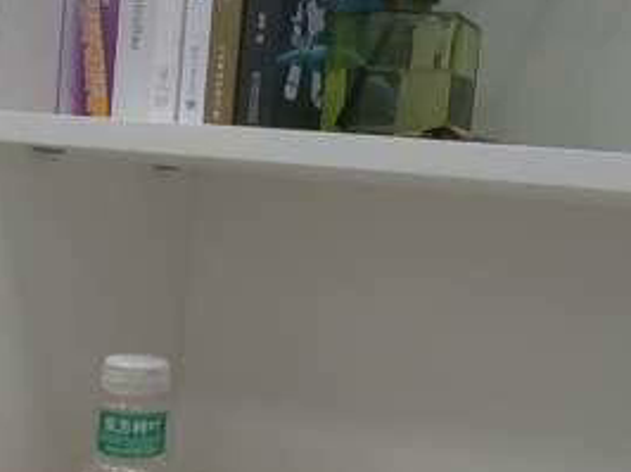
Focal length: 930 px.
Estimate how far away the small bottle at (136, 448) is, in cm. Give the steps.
Real size ≈ 4.0 cm
Edge pixels: (95, 444), (163, 452)
Size in pixels = √((163 - 95)² + (452 - 444)²) = 68 px
Distance = focal length · real size / size in pixels = 930 · 4.0 / 68 = 54.7 cm
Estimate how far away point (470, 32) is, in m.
0.577
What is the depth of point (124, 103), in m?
0.583
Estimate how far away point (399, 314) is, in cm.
71.3
